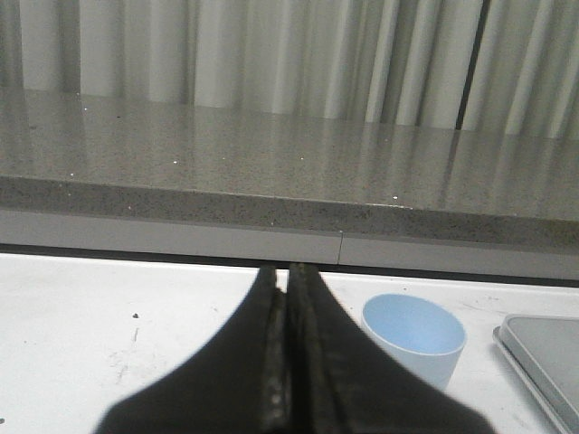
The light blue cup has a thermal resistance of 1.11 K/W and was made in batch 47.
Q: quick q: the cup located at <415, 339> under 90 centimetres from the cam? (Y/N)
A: Y
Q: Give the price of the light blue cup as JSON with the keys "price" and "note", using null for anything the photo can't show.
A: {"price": null, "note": "The price can't be told from the photo."}
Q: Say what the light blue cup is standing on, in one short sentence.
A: The light blue cup is standing on a white surface.
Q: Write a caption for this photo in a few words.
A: Blue cup by a speckled ledge
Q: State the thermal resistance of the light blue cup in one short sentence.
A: The light blue cup has a thermal resistance of 1.11 K/W.
